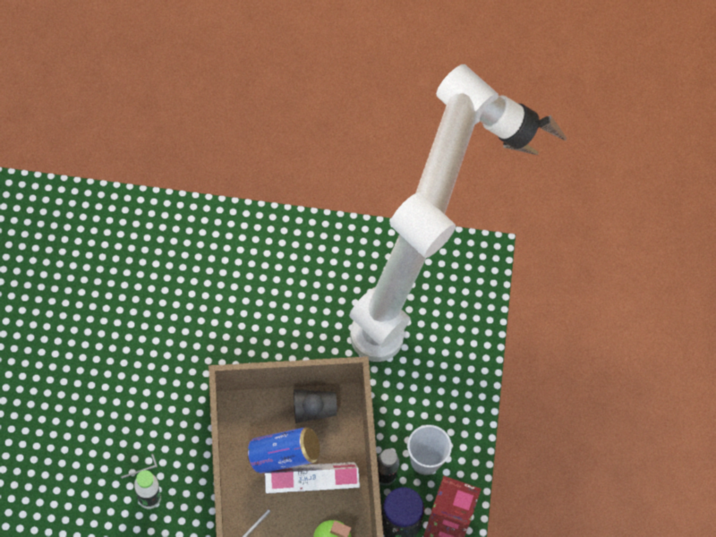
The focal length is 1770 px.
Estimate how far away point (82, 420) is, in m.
3.38
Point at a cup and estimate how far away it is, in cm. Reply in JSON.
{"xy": [429, 448], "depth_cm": 338.5}
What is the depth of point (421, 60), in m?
4.51
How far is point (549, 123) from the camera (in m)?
3.35
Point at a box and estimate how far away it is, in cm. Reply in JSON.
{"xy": [452, 509], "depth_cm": 314.9}
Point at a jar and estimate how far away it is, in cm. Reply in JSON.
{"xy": [402, 513], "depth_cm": 321.1}
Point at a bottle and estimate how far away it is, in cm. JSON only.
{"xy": [387, 467], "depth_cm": 326.9}
